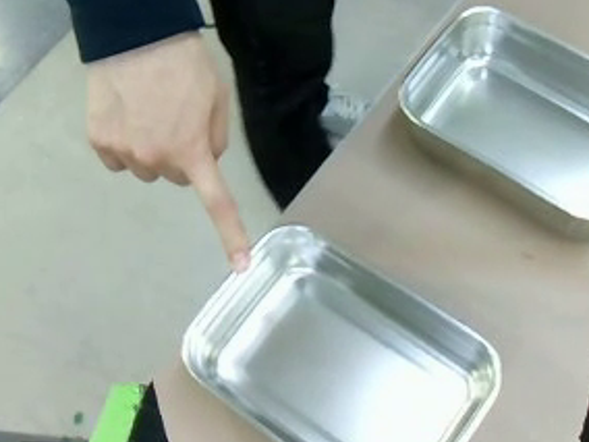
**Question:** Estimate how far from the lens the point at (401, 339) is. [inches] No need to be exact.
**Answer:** The camera is 20 inches from the point at (401, 339).

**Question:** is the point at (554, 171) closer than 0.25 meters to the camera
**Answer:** No

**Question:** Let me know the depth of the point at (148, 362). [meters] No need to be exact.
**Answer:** I'd estimate 1.48 meters.

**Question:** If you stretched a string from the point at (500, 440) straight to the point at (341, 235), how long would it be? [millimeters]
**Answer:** Somewhere around 189 millimeters.

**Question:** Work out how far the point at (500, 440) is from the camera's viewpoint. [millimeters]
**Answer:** I'd estimate 481 millimeters.

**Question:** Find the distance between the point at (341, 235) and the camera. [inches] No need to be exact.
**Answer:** The point at (341, 235) sits about 22 inches away.

